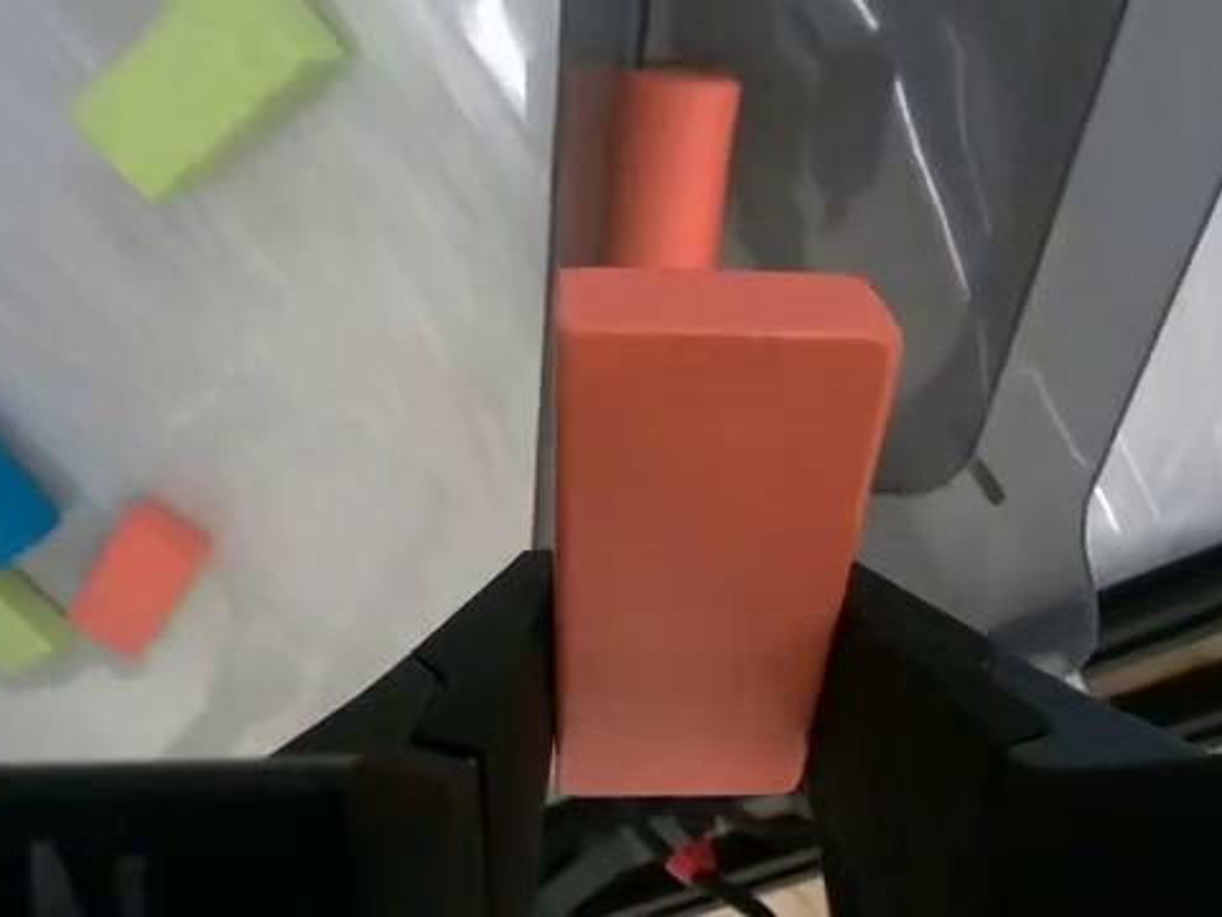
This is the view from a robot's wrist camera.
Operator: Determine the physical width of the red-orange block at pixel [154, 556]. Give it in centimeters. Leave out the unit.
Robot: 3.2
